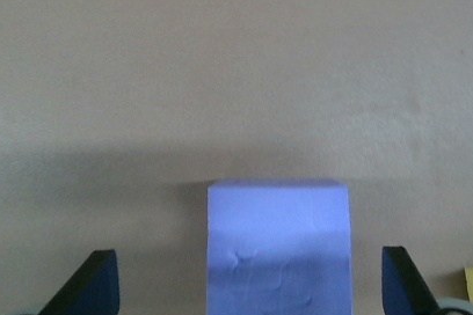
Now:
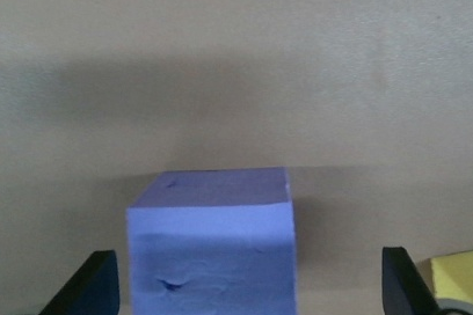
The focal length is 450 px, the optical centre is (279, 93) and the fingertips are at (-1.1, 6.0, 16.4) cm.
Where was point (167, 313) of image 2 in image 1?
[238, 284]
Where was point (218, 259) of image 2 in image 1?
[283, 236]
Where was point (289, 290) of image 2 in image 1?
[345, 266]
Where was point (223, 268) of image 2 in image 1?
[287, 243]
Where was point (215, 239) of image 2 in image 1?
[281, 217]
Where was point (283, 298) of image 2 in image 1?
[340, 273]
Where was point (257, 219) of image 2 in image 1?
[318, 199]
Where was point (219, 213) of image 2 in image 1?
[286, 195]
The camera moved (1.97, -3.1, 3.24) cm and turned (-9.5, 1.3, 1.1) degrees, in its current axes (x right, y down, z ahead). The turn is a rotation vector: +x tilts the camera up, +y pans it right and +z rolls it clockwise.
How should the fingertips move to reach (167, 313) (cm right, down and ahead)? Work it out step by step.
Same point in image 1: (238, 284)
Lens distortion: small
Without the rotation = (238, 284) rotated by (9.5, -1.3, -1.1) degrees = (233, 202)
Parallax in y = 202 - 313 = -111 px
Pixels from centre = 202 - 93 = 109 px
Depth = (focal length * move down - pixels from centre * move ahead) / parallax = (450 * (-3.1) - 109 * 3.24) / (-111) = (-1395 - 353.16) / (-111) = -1748.16 / (-111) = 15.7 cm
Right of the camera = (x - centre x) * depth / focal length = (167 - 279) * 15.7 / 450 = -3.9 cm
Down from the camera = (y - centre y) * depth / focal length = (313 - 93) * 15.7 / 450 = 7.7 cm
Offset = (right, down, depth) - fingertips = (-3.9, 7.7, 15.7) - (-1.1, 6.0, 16.4) = (-2.8, 1.7, -0.7) cm
If I closed now, would that point be between the fingertips? maybe
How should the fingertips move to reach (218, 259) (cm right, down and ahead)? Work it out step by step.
Same point in image 1: (283, 236)
Lens distortion: small
Without the rotation = (283, 236) rotated by (9.5, -1.3, -1.1) degrees = (275, 157)
Parallax in y = 157 - 259 = -102 px
Pixels from centre = 157 - 93 = 64 px
Depth = (focal length * move down - pixels from centre * move ahead) / parallax = (450 * (-3.1) - 64 * 3.24) / (-102) = (-1395 - 207.36) / (-102) = -1602.36 / (-102) = 15.7 cm
Right of the camera = (x - centre x) * depth / focal length = (218 - 279) * 15.7 / 450 = -2.1 cm
Down from the camera = (y - centre y) * depth / focal length = (259 - 93) * 15.7 / 450 = 5.8 cm
Offset = (right, down, depth) - fingertips = (-2.1, 5.8, 15.7) - (-1.1, 6.0, 16.4) = (-1.0, -0.2, -0.7) cm
If I closed now, would that point be between the fingertips? yes
